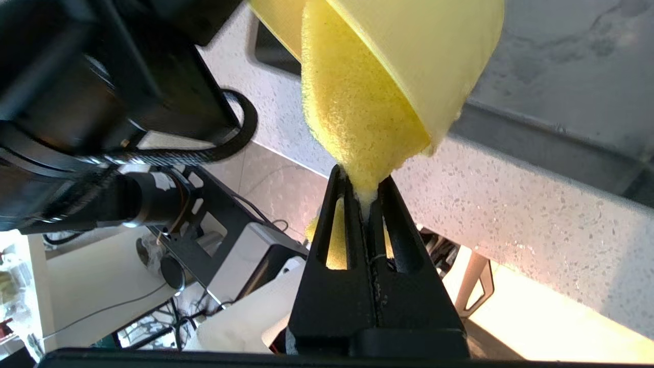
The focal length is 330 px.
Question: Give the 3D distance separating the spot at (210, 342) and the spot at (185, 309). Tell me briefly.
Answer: Straight line: 2.334 metres.

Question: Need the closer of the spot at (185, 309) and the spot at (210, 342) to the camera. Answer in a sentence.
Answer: The spot at (210, 342) is the nearer one.

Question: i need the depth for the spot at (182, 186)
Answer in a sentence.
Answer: It's 0.544 metres away.

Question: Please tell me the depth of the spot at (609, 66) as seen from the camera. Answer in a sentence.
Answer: The spot at (609, 66) sits about 0.413 metres away.

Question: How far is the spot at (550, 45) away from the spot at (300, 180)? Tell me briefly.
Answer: 1.198 metres or so.

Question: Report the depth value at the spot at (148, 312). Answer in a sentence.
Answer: Its depth is about 1.689 metres.

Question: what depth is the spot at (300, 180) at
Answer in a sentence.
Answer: I'd estimate 1.546 metres.

